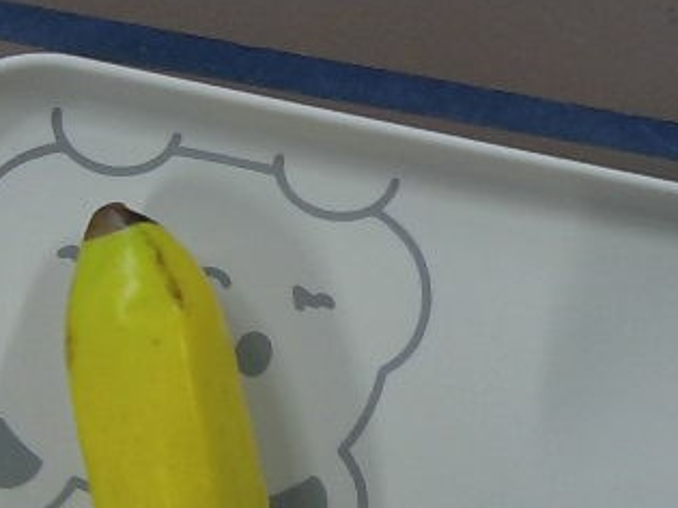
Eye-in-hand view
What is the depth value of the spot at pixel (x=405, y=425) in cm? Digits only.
24.6
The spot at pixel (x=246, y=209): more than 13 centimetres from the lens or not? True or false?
True
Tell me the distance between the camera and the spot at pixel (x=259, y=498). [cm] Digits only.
22.5
